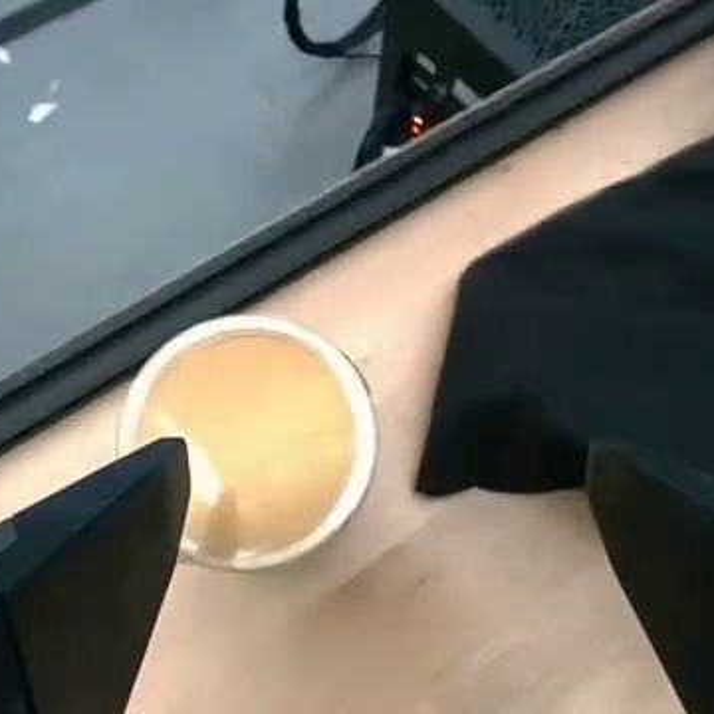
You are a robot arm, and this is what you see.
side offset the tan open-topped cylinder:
left: 0.028 m
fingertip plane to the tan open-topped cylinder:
0.033 m
